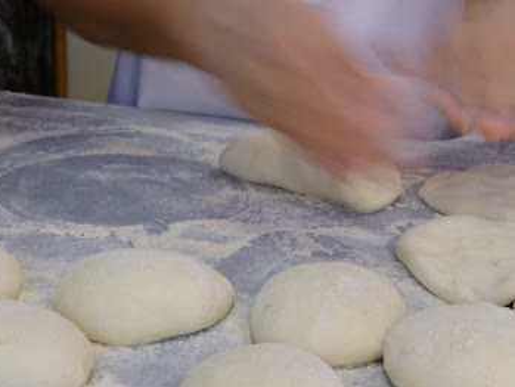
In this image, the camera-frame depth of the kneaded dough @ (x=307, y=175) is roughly 1.33 metres.
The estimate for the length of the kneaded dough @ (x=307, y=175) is 0.16 metres.
